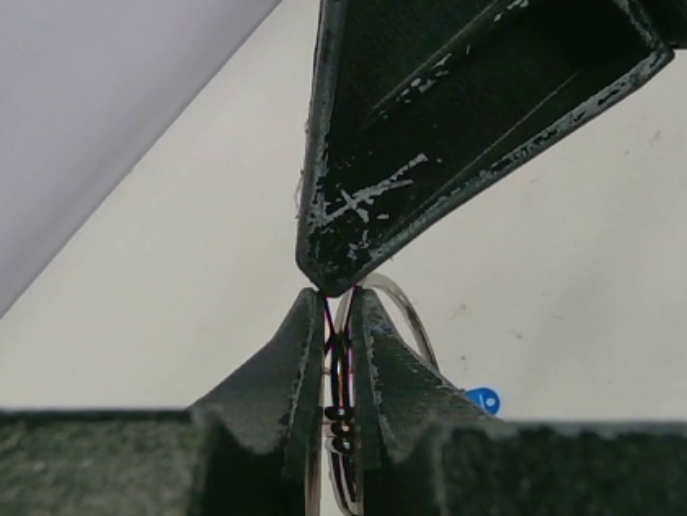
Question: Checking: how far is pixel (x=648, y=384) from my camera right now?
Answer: About 0.407 metres

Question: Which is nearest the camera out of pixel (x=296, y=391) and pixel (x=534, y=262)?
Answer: Pixel (x=296, y=391)

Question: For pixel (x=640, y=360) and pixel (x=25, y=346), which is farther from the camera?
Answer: Pixel (x=25, y=346)

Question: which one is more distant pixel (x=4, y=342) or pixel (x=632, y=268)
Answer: Pixel (x=4, y=342)

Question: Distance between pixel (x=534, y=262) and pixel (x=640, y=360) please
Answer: About 0.105 metres

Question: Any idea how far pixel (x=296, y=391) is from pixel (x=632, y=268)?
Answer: About 0.422 metres

